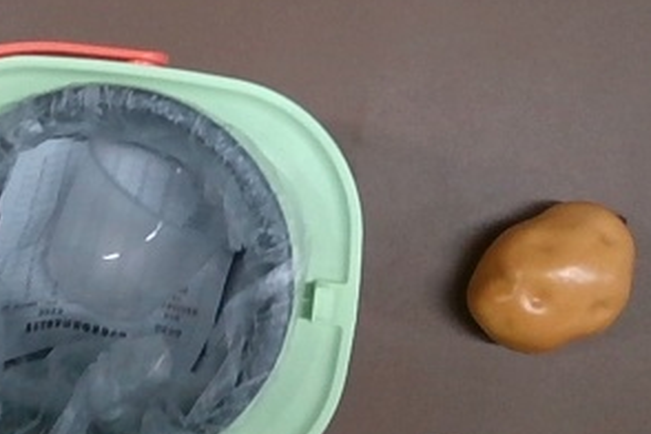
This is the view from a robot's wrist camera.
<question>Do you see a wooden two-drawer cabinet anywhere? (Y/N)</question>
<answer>N</answer>
